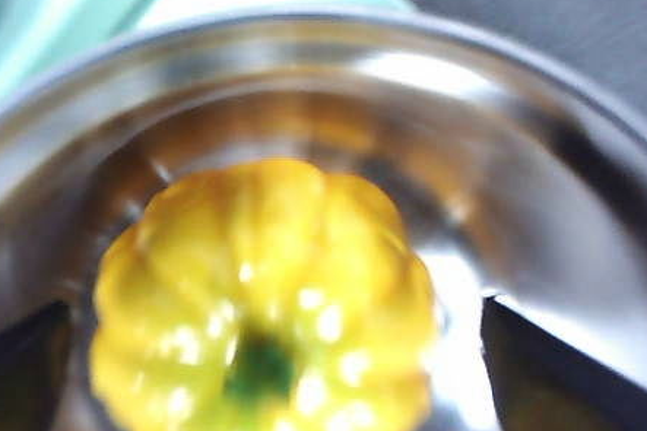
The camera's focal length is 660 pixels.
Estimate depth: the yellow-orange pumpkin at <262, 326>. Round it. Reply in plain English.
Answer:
13 centimetres from the camera.
